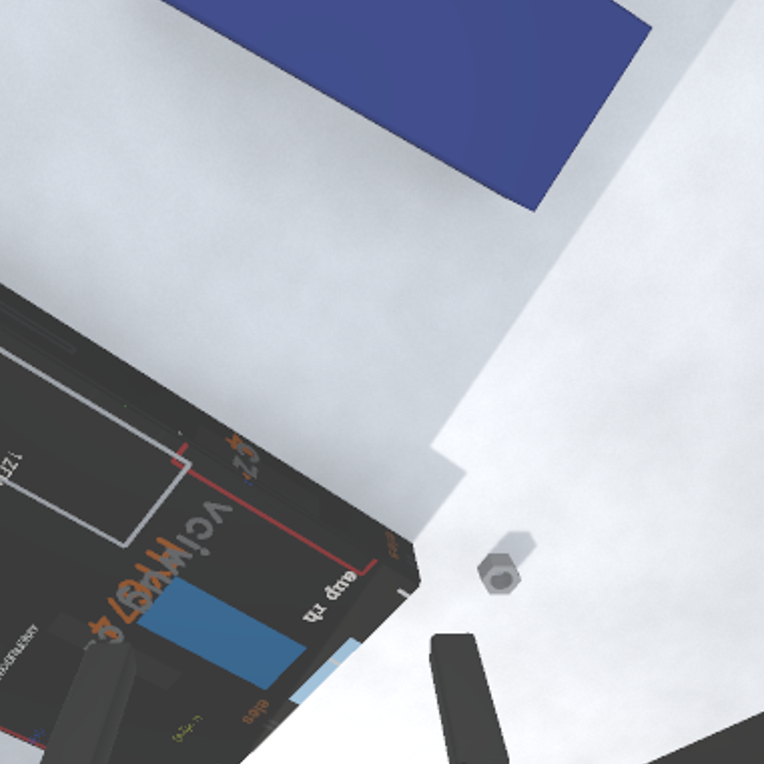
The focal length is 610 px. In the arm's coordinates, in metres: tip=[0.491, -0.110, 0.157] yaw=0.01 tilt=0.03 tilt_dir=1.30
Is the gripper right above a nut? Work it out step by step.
Nut: at (502, 580)
Where the gripper would land: (295, 441)
Error right in the image: about 0.074 m
Error up in the image: about -0.060 m
Image right, in the arm's axes = (cos(yaw), sin(yaw)) = (cos(0.01), sin(0.01)) = (1.000, 0.010)
Image up, in the arm's axes = (-sin(yaw), cos(yaw)) = (-0.010, 1.000)
Move = error right * image right + error up * image up = 0.074 * (1.000, 0.010) + (-0.060) * (-0.010, 1.000) = (0.075, -0.059) m
New position = tip + move = (0.491, -0.110) + (0.075, -0.059) = (0.566, -0.169) m
Distance to move = sqrt(0.075^2 + (-0.059)^2) = 0.095 m
Lined up (within 0.02 m)? 0.095 >= 0.02, so no
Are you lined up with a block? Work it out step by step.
Block: at (382, 1)
Where the gripper would land: (295, 441)
Error right in the image: about 0.024 m
Error up in the image: about 0.127 m
Image right, in the arm's axes = (cos(yaw), sin(yaw)) = (cos(0.01), sin(0.01)) = (1.000, 0.010)
Image up, in the arm's axes = (-sin(yaw), cos(yaw)) = (-0.010, 1.000)
Move = error right * image right + error up * image up = 0.024 * (1.000, 0.010) + 0.127 * (-0.010, 1.000) = (0.023, 0.127) m
New position = tip + move = (0.491, -0.110) + (0.023, 0.127) = (0.514, 0.017) m
Distance to move = sqrt(0.023^2 + 0.127^2) = 0.129 m
Lined up (within 0.02 m)? 0.129 >= 0.02, so no
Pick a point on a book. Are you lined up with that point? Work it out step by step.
Book: at (15, 510)
Where the gripper would land: (295, 441)
Error right in the image: about -0.086 m
Error up in the image: about -0.010 m
Image right, in the arm's axes = (cos(yaw), sin(yaw)) = (cos(0.01), sin(0.01)) = (1.000, 0.010)
Image up, in the arm's axes = (-sin(yaw), cos(yaw)) = (-0.010, 1.000)
Move = error right * image right + error up * image up = -0.086 * (1.000, 0.010) + (-0.010) * (-0.010, 1.000) = (-0.086, -0.011) m
New position = tip + move = (0.491, -0.110) + (-0.086, -0.011) = (0.405, -0.121) m
Distance to move = sqrt((-0.086)^2 + (-0.011)^2) = 0.087 m
Lined up (within 0.02 m)? 0.087 >= 0.02, so no
